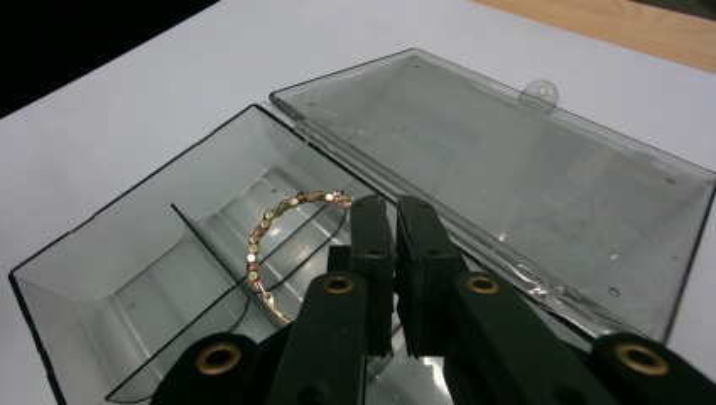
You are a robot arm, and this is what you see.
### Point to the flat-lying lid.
(541, 194)

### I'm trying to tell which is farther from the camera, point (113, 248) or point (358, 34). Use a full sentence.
When point (113, 248) and point (358, 34) are compared by camera distance, the farther is point (358, 34).

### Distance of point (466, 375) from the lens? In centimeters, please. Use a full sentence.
The camera is separated from point (466, 375) by 6.7 centimetres.

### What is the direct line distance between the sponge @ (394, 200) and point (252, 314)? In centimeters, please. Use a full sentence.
I can't see the sponge here.

